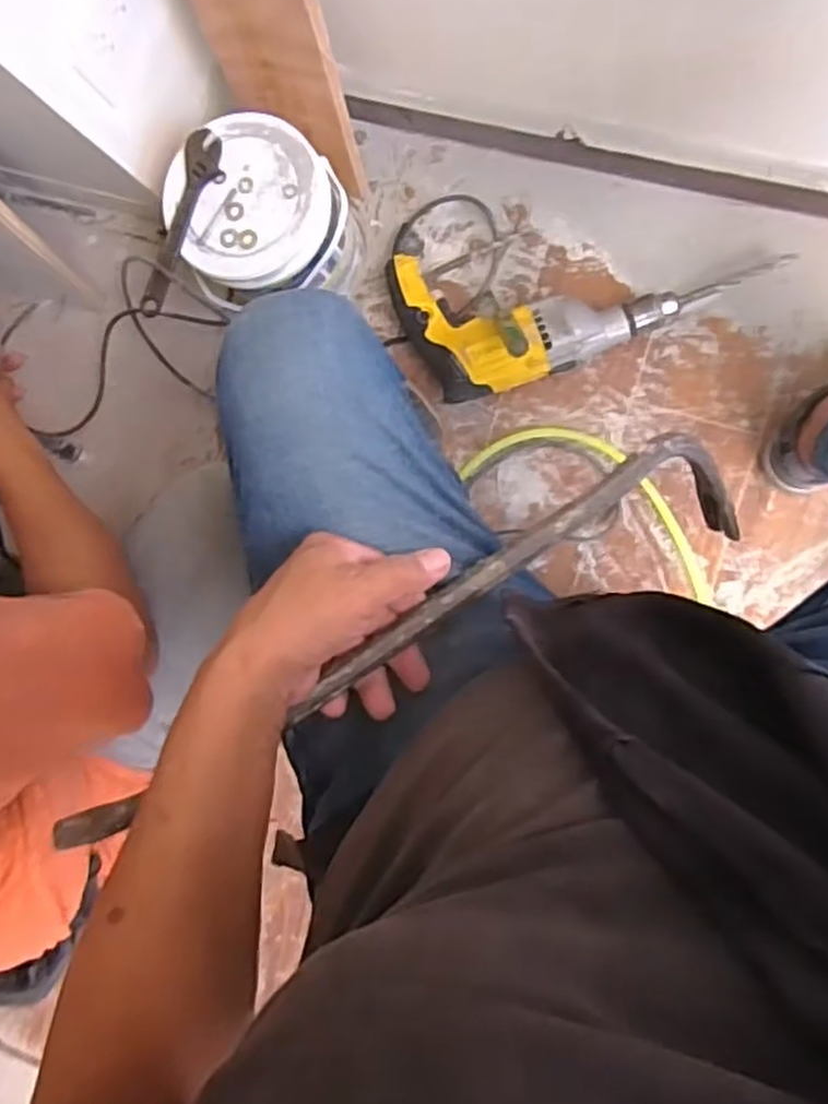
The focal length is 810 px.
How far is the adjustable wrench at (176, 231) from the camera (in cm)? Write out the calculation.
Edge pixels: (208, 129), (155, 317)
True size across the view ≈ 20.5 cm
Size in the image = √((208 - 155)² + (317 - 129)²) = 195 px
Distance = focal length × true size / size in the image = 810 × 20.5 / 195 = 85.2 cm
